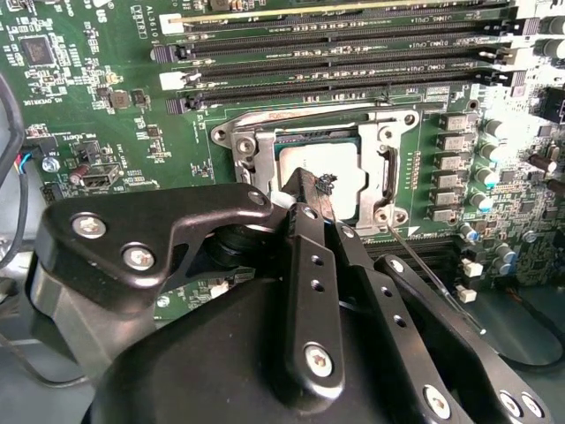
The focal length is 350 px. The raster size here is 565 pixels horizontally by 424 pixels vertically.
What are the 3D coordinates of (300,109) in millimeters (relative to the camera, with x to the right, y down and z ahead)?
(9, -48, 168)

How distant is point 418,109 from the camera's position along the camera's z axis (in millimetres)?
171

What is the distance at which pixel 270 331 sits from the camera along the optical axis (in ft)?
0.250

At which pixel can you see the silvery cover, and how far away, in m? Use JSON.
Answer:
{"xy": [389, 168], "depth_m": 0.183}

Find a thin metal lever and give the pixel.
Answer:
(433, 274)

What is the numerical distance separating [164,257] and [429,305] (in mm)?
76

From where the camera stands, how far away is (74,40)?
15.1cm

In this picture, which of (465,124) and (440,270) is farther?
(440,270)

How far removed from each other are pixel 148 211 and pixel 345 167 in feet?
0.373

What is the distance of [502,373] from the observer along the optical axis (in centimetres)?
8.4

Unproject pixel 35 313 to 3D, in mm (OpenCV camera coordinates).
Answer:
(-53, 22, 75)

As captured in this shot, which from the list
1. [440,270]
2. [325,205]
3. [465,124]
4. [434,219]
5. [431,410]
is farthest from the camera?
[440,270]

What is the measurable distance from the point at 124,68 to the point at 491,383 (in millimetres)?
176

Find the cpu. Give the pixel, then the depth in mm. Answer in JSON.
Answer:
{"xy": [335, 157], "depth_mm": 173}

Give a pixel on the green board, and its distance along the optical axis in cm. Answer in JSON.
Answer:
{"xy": [177, 168], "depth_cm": 18.0}

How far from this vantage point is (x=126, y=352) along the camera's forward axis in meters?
0.062

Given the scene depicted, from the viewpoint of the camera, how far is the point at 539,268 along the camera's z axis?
0.223 metres

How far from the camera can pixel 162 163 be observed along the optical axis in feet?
0.585

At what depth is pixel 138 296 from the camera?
68mm

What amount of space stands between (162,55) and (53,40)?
4.9 cm

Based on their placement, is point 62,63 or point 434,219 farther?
point 434,219
